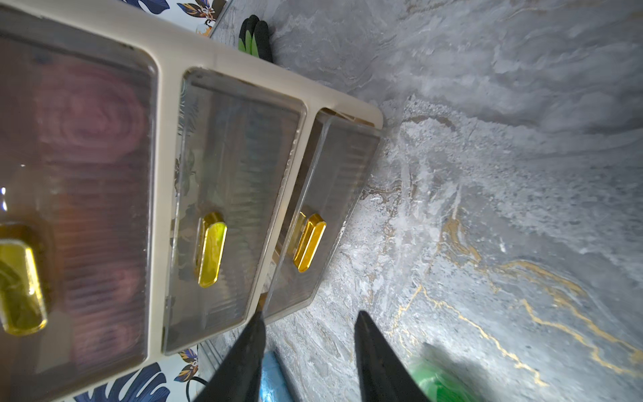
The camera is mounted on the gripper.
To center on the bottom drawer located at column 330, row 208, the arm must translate right.
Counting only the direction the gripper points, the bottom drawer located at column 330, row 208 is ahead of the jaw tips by 10.0 centimeters.
